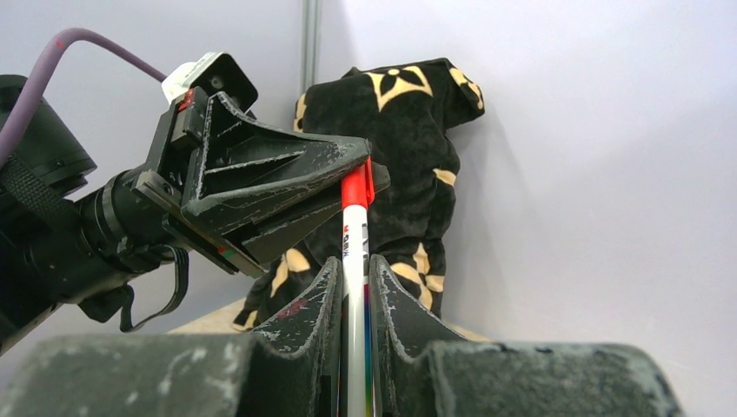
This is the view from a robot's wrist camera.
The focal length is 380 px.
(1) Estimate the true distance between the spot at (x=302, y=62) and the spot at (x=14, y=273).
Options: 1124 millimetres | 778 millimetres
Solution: 778 millimetres
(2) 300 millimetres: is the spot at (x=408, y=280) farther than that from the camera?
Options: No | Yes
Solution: Yes
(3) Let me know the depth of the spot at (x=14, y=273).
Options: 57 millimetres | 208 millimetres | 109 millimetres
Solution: 208 millimetres
